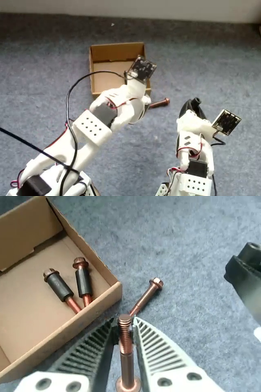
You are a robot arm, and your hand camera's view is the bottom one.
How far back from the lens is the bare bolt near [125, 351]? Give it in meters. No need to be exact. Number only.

0.13

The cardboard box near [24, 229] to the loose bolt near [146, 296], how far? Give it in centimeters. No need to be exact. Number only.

18

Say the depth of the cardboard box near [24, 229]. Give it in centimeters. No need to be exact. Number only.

23

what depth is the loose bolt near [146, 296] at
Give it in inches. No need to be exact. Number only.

9

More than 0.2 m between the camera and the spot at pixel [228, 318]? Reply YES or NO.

YES

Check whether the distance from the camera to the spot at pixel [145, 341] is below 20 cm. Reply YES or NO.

YES

